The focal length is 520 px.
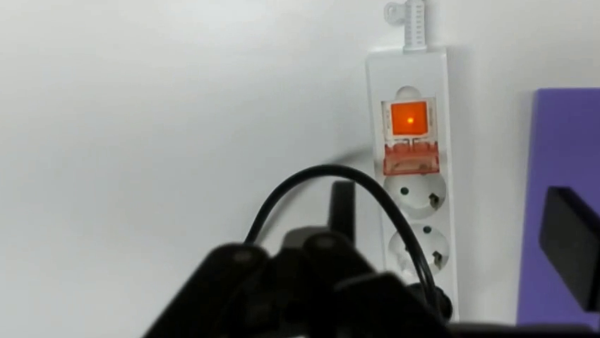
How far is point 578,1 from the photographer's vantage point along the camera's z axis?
0.985ft

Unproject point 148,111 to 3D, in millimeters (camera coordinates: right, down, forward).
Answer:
(-107, -41, 383)

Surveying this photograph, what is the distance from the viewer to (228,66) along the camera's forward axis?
360 mm

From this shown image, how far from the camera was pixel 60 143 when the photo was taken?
40.6 centimetres

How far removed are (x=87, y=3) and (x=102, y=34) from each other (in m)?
0.021

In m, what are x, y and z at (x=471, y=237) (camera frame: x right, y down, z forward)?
(0.123, 0.049, 0.362)

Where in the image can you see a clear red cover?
(411,160)

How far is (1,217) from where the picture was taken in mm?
439

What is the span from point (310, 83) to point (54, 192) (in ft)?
0.719

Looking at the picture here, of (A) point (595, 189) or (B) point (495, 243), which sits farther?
(B) point (495, 243)

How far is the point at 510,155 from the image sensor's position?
0.338 metres

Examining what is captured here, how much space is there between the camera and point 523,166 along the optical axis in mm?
339

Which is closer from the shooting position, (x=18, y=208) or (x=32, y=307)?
(x=18, y=208)

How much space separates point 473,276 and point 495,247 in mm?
28

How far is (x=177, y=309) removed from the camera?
0.101m

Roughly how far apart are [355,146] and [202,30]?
130mm

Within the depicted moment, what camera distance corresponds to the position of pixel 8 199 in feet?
1.416

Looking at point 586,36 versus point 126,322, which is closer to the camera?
point 586,36
